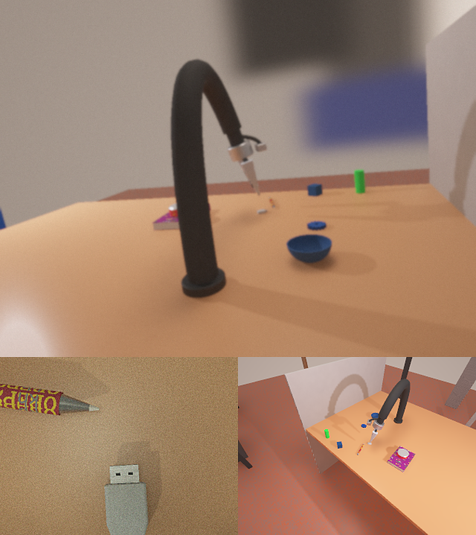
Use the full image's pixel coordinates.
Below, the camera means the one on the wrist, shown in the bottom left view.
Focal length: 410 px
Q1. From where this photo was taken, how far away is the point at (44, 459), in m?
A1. Roughly 0.210 metres.

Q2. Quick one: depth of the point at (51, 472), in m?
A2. Roughly 0.210 metres.

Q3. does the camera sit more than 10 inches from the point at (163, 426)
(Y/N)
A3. N.

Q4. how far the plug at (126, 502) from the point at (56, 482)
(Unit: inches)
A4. Roughly 1.5 inches.

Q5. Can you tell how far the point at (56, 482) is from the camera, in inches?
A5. Roughly 8.3 inches.

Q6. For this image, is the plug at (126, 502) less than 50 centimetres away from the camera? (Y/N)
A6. Y.

